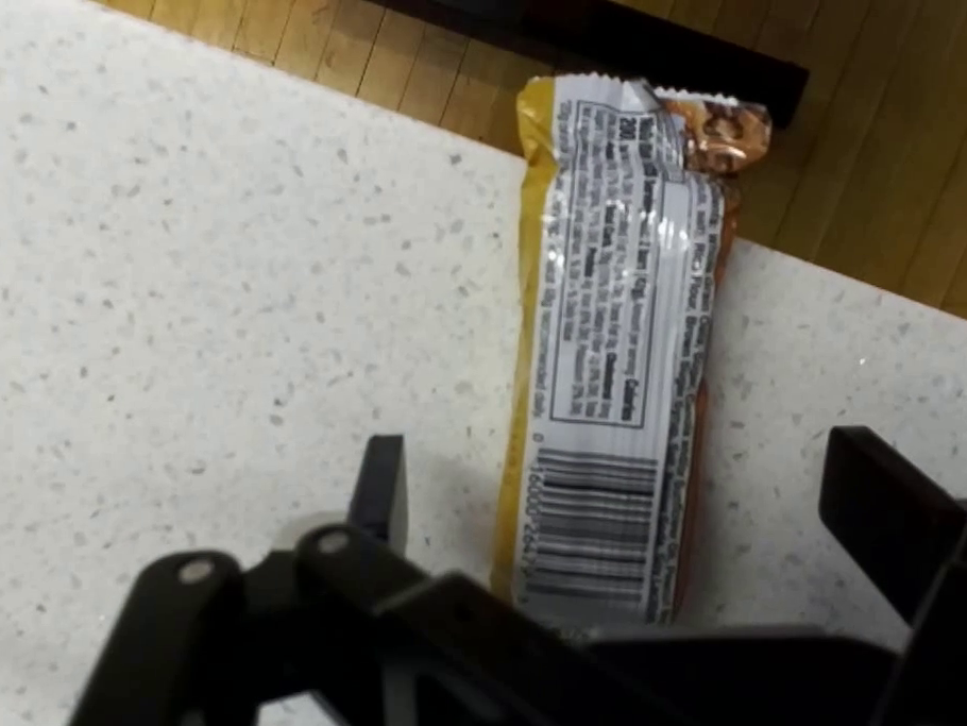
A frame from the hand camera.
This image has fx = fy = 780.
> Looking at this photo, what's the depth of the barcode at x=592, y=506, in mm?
It's about 162mm away.
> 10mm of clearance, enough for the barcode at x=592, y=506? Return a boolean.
False
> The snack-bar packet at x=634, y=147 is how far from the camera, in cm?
The depth is 17cm.
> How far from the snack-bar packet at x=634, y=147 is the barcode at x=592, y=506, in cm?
I'd say 8cm.
